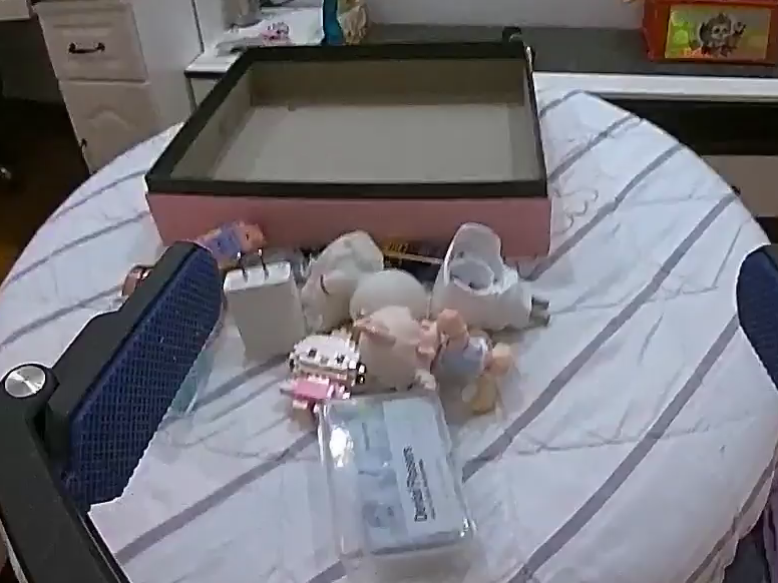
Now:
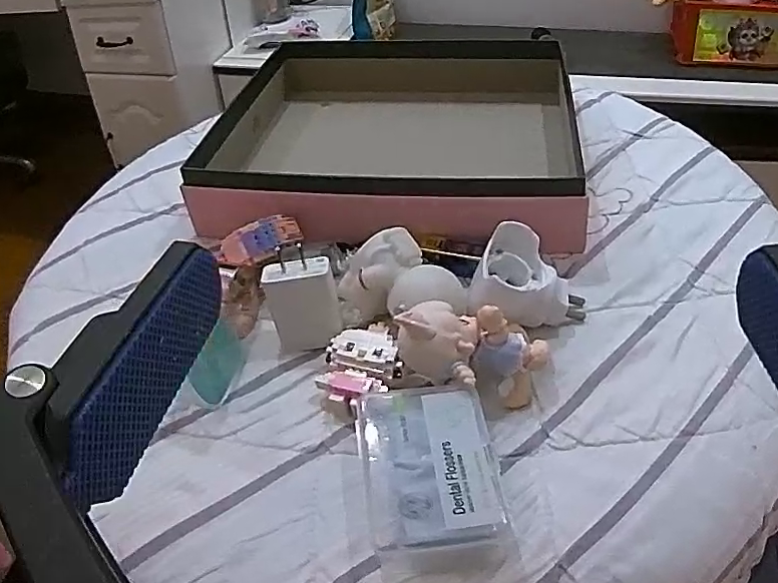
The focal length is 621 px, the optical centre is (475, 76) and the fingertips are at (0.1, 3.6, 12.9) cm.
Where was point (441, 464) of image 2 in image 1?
[403, 470]
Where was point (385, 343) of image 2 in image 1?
[347, 349]
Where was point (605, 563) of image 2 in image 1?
[572, 567]
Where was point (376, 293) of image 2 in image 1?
[338, 298]
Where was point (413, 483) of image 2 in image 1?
[376, 489]
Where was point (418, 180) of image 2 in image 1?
[382, 184]
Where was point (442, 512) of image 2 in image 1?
[404, 519]
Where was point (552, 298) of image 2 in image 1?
[515, 301]
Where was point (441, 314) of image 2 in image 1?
[401, 319]
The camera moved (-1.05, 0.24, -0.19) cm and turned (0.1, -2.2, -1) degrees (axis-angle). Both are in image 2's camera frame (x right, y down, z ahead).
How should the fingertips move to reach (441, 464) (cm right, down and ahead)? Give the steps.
In image 1: (403, 470)
Lens distortion: too large to triangulate
Estimated depth ≈ 23.1 cm
Right of the camera ≈ -1.4 cm
Down from the camera ≈ 16.9 cm
Offset = (right, down, depth) - fingertips = (-1.4, 16.9, 23.1) - (0.1, 3.6, 12.9) = (-1.5, 13.3, 10.2) cm
Is that point where the fingertips would close? no
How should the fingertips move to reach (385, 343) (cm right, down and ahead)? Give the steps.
In image 1: (347, 349)
Lens distortion: too large to triangulate
Estimated depth ≈ 30.8 cm
Right of the camera ≈ -4.8 cm
Down from the camera ≈ 14.3 cm
Offset = (right, down, depth) - fingertips = (-4.8, 14.3, 30.8) - (0.1, 3.6, 12.9) = (-4.9, 10.7, 17.9) cm
Is that point where the fingertips would close? no
